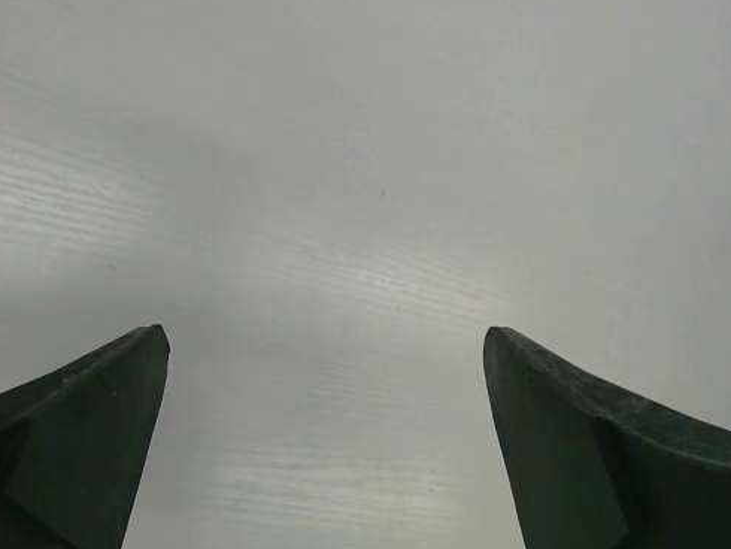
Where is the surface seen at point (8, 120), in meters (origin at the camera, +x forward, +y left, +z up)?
(0.220, 0.139, 0.060)

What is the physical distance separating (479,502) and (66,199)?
0.253 m

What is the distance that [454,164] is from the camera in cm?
30.6

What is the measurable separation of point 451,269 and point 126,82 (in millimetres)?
177

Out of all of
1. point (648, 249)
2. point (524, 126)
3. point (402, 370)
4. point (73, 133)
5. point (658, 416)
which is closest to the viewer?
point (658, 416)

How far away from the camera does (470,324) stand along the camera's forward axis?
1.022 feet

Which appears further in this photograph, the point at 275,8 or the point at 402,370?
the point at 402,370

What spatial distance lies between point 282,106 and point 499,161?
12.3 centimetres

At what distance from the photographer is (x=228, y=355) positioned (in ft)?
0.846

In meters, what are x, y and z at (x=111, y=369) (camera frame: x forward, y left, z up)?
(0.115, 0.051, -0.019)

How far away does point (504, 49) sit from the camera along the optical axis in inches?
12.54

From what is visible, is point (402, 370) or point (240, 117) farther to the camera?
point (402, 370)

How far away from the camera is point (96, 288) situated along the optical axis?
0.235 m

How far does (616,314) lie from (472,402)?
11.3 cm

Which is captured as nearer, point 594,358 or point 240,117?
point 240,117

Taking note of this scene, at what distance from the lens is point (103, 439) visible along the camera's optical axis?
0.111 metres

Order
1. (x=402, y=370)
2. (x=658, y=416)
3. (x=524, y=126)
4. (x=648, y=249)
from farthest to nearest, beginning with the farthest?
(x=648, y=249) > (x=524, y=126) > (x=402, y=370) > (x=658, y=416)

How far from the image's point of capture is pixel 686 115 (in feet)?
1.246

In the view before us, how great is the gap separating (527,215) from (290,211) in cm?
13.7

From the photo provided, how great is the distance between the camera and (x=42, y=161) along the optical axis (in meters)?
0.226

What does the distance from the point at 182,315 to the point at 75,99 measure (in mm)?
98

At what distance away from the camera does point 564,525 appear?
0.328 feet

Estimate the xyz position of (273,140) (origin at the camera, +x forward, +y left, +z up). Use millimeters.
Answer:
(265, 42, 61)
